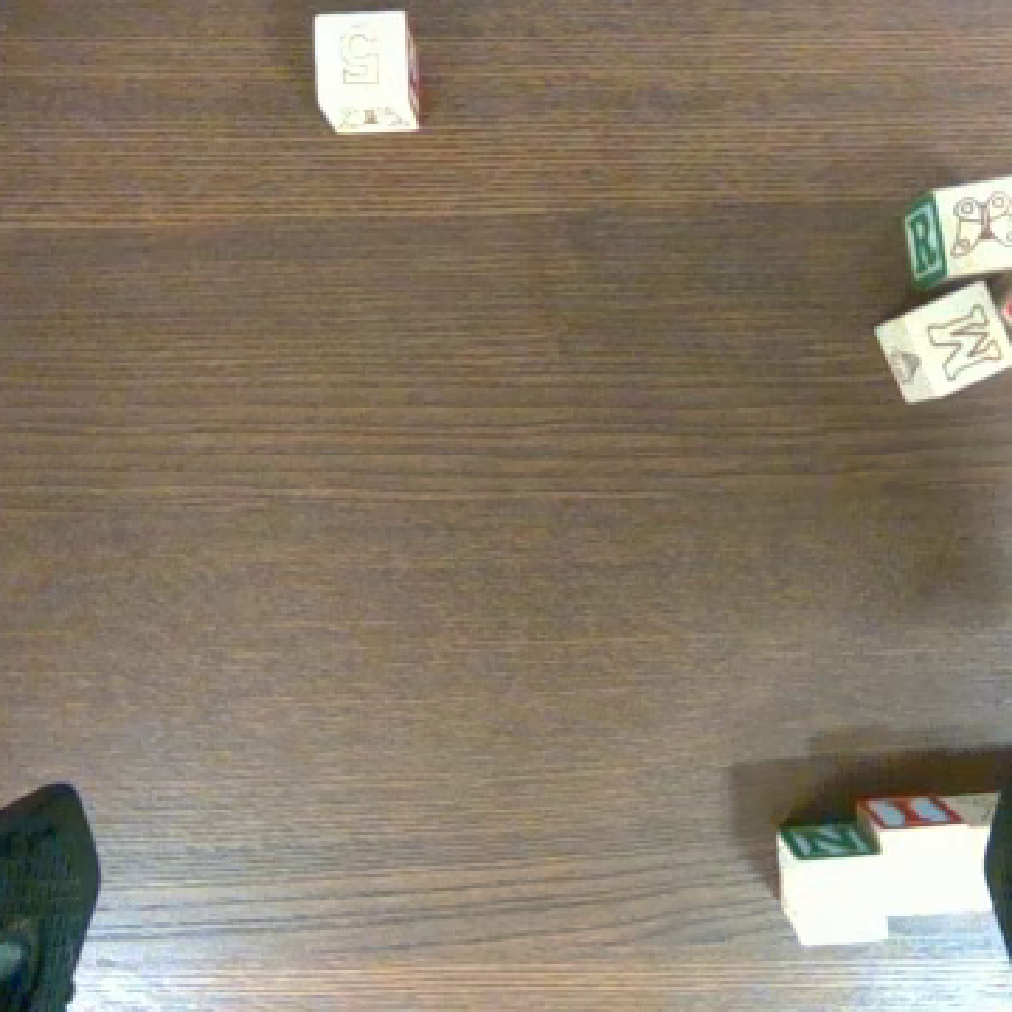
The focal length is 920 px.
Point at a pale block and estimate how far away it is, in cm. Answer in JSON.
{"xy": [943, 341], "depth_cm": 30.3}
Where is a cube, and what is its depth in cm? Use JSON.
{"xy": [366, 68], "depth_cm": 30.2}
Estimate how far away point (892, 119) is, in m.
0.331
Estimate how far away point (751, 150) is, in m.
0.332
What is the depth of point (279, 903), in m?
0.344
